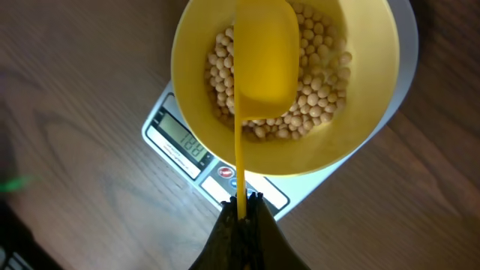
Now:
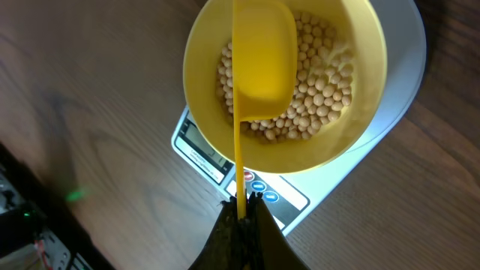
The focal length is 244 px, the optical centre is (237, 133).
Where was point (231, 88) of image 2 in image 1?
[222, 82]
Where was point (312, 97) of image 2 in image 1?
[306, 96]
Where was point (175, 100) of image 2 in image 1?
[149, 86]
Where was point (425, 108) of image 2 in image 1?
[404, 116]
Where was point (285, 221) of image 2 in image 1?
hidden
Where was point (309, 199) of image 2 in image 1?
[289, 199]
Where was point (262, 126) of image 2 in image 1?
[253, 122]
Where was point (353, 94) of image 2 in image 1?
[348, 98]
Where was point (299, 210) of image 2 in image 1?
[278, 209]
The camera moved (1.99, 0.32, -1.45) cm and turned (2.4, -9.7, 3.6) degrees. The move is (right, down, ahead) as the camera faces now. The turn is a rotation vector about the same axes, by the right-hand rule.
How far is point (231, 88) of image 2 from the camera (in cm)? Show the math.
Same point in image 1: (222, 82)
Lens distortion: small
With the camera's turn undone = (222, 82) rotated by (-2.4, 9.7, -3.6) degrees = (261, 92)
Parallax in x = 261 − 231 = 30 px
Pixels from centre = 261 − 237 = 24 px
Depth = (focal length × move right − pixels from centre × move ahead) ÷ parallax = (244 × 1.99 − 24 × (-1.45)) ÷ 30 = (485.56 − (-34.8)) ÷ 30 = 520.36 ÷ 30 = 17.3 cm
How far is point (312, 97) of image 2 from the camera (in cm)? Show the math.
Same point in image 1: (306, 96)
Lens distortion: small
With the camera's turn undone = (306, 96) rotated by (-2.4, 9.7, -3.6) degrees = (350, 99)
Parallax in x = 350 − 312 = 38 px
Pixels from centre = 350 − 237 = 113 px
Depth = (focal length × move right − pixels from centre × move ahead) ÷ parallax = (244 × 1.99 − 113 × (-1.45)) ÷ 38 = (485.56 − (-163.85)) ÷ 38 = 649.41 ÷ 38 = 17.1 cm
